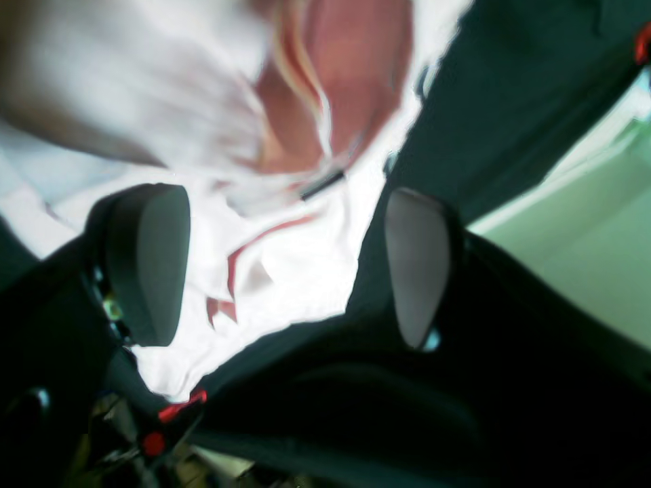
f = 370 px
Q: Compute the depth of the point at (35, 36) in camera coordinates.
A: Approximately 0.097 m.
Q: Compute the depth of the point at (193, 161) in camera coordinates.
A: Approximately 0.161 m.
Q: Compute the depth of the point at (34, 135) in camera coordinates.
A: Approximately 0.115 m.
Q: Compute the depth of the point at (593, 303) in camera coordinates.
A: Approximately 0.594 m.
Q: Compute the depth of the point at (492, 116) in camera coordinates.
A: Approximately 0.348 m.
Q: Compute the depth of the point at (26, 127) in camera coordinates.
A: Approximately 0.112 m.
